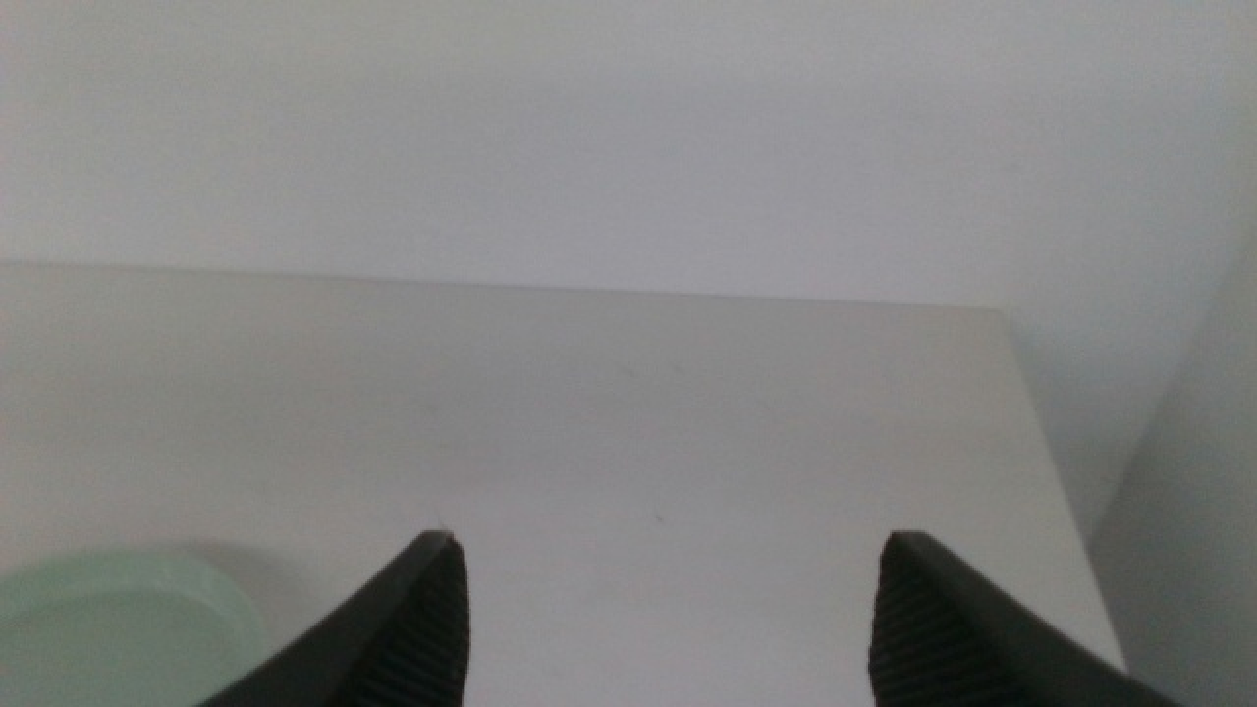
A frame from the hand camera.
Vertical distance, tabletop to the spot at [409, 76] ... 15.1 cm
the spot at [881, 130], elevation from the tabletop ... 13.1 cm
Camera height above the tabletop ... 39.1 cm
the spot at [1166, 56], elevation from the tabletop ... 18.7 cm
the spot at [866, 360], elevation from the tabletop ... 0.0 cm
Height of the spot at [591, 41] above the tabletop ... 17.9 cm
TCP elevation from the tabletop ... 29.1 cm
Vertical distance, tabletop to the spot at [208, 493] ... 0.0 cm
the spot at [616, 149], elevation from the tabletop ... 10.7 cm
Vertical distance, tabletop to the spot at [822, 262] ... 2.7 cm
